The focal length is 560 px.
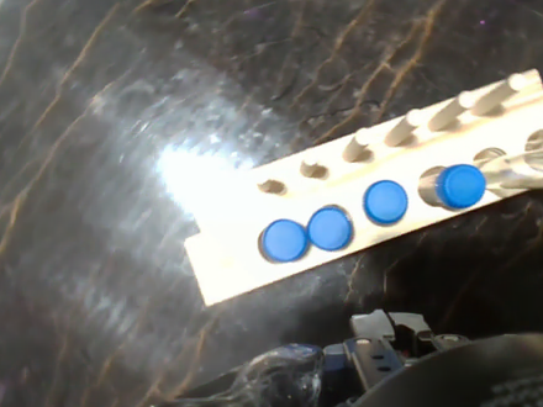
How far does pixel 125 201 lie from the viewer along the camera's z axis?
0.369 metres

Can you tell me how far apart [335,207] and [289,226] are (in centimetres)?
2.4

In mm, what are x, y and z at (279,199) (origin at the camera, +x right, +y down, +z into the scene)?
(5, -3, 354)

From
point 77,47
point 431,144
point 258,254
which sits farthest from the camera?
point 77,47

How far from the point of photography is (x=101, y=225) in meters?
0.369

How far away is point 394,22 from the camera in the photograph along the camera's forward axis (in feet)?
1.212

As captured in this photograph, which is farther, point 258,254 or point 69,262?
point 69,262

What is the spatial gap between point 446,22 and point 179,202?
0.213 metres

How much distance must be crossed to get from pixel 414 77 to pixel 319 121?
70mm

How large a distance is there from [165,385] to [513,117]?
0.921ft

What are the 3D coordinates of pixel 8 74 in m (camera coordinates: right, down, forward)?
(-0.172, -0.084, 0.374)

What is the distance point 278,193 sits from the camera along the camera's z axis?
0.355m

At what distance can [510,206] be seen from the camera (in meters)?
0.364

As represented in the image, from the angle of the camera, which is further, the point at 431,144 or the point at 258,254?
the point at 431,144

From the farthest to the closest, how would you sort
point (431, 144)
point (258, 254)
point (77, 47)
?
point (77, 47) > point (431, 144) > point (258, 254)

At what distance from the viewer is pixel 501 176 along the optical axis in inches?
9.91

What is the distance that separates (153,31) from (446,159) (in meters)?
0.210

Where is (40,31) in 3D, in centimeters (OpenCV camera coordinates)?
(-15.1, -11.3, 37.4)

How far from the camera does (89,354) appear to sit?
365 millimetres

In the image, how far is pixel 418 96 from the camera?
36.7 cm

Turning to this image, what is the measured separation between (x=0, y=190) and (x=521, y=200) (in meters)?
0.340

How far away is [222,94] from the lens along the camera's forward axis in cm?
37.0
